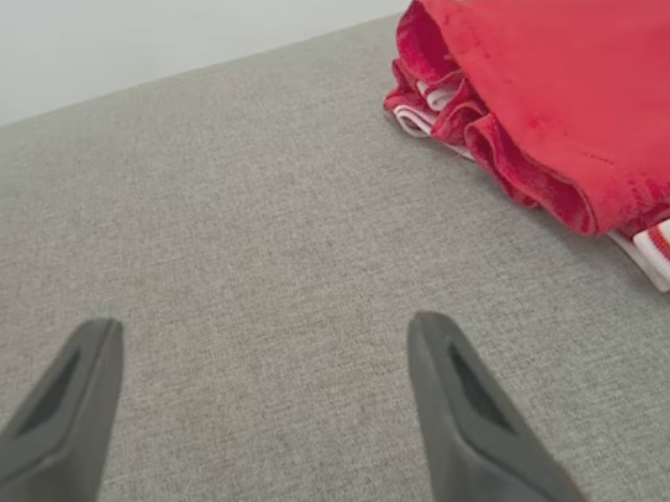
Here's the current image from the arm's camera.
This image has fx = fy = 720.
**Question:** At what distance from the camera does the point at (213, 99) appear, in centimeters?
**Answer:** 40.2cm

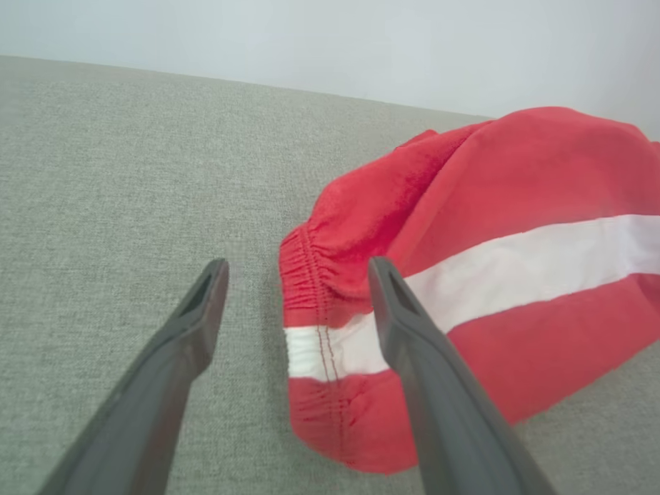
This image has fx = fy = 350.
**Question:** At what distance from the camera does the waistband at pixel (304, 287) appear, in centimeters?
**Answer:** 13.2cm

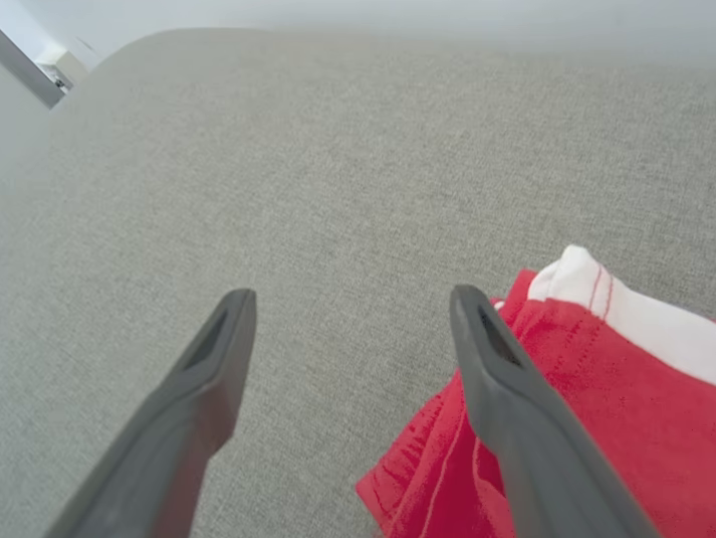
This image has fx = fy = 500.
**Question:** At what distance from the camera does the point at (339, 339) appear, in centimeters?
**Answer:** 22.6cm

